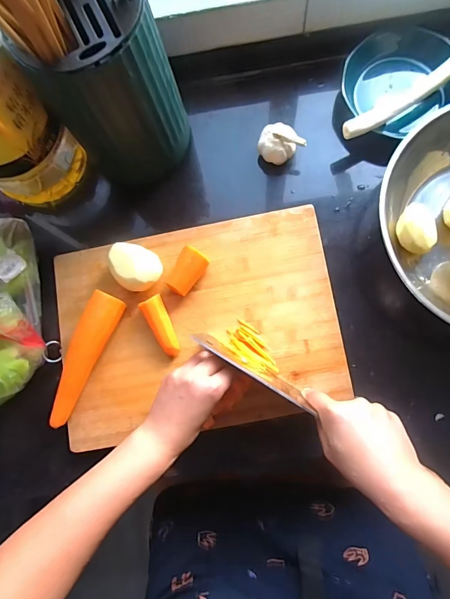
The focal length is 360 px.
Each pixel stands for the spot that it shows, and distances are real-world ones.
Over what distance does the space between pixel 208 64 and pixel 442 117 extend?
0.329 metres

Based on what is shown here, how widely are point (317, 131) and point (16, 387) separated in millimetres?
568

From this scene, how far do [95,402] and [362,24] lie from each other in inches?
25.27

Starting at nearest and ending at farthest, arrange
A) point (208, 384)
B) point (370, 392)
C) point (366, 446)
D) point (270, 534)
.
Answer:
1. point (366, 446)
2. point (208, 384)
3. point (370, 392)
4. point (270, 534)

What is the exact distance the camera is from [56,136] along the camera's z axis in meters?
0.486

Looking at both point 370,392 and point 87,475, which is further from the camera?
point 370,392

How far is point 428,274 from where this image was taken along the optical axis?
1.613ft

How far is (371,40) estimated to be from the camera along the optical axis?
502mm

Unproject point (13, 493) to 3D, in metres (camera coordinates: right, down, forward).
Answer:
(-0.361, 0.332, 0.627)

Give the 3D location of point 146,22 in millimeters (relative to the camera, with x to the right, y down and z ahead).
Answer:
(-77, -275, 373)

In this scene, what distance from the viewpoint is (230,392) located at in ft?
1.495

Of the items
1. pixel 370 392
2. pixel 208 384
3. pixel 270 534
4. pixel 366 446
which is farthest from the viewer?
pixel 270 534

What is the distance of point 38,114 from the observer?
448 mm

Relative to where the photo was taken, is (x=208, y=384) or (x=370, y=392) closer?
(x=208, y=384)

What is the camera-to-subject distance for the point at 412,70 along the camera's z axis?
0.530 meters

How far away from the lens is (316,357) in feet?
1.529

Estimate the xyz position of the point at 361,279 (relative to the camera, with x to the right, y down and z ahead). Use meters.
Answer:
(0.191, -0.027, 0.501)

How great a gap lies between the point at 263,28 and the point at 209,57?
0.273ft

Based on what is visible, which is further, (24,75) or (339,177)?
(339,177)

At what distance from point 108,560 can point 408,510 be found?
1189 mm

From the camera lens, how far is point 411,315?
488 millimetres

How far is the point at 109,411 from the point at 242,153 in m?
0.413

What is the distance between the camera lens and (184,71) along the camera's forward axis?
536mm
